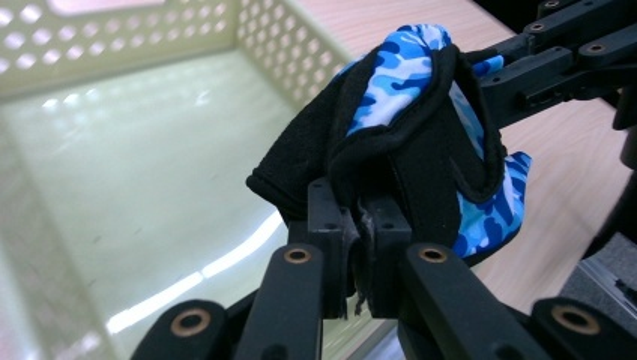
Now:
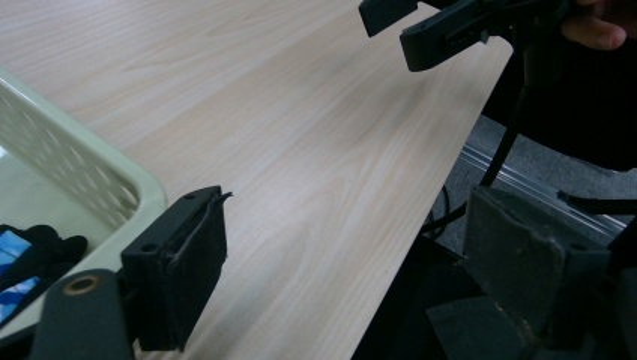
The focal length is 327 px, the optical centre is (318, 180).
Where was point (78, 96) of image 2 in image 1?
hidden
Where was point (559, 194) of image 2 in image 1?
[618, 282]
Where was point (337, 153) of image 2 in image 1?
hidden
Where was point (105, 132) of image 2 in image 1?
hidden
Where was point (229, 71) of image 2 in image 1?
hidden
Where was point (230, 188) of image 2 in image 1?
hidden
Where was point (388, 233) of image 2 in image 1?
[546, 268]
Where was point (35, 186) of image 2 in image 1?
hidden
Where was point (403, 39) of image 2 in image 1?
moved
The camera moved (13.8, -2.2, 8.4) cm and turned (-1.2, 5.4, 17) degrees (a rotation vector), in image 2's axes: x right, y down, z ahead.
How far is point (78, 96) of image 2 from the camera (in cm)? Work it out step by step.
In image 1: hidden, so can't triangulate
Estimated depth ≈ 23.9 cm
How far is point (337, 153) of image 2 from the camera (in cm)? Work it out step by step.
In image 1: hidden, so can't triangulate
Estimated depth ≈ 25.1 cm
